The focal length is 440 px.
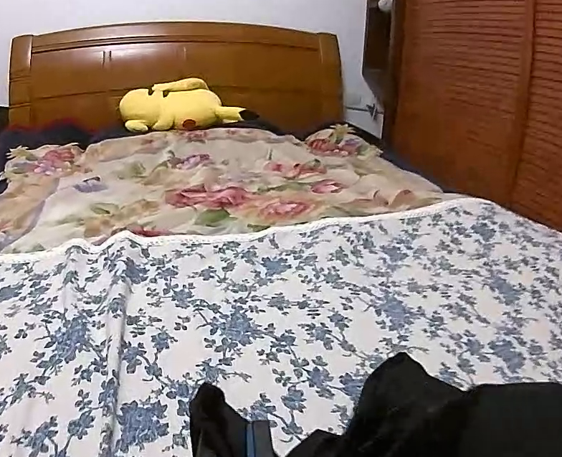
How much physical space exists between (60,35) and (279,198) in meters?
1.199

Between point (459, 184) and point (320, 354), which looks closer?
point (320, 354)

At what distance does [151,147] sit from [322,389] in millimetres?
1171

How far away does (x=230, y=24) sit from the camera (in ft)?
5.607

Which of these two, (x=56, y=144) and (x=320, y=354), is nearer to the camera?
(x=320, y=354)

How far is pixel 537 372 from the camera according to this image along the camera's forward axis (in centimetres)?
46.4

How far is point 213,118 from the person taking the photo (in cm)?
158.4

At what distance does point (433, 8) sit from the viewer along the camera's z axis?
1419 millimetres

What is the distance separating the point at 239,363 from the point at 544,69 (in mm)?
1136

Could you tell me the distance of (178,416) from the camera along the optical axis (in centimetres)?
35.3

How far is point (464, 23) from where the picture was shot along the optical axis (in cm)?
128.5

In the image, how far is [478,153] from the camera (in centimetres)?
128.3

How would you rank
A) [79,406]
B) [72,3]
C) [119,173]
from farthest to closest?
[72,3], [119,173], [79,406]

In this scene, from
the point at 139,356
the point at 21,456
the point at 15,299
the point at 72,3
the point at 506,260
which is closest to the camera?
the point at 21,456

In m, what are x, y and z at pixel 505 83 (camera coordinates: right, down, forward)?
(0.663, -0.464, 1.160)

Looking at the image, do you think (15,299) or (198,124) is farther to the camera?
(198,124)

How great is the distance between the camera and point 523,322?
56.9 centimetres

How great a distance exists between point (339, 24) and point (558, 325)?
5.561ft

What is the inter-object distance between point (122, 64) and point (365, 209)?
3.793ft

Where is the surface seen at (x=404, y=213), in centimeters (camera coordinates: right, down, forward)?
(25.3, -3.8, 89.0)

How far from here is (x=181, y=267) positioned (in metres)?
0.635

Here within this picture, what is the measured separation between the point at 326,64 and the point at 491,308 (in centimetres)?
151.4

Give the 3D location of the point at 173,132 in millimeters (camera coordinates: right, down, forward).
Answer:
(-371, -351, 1523)
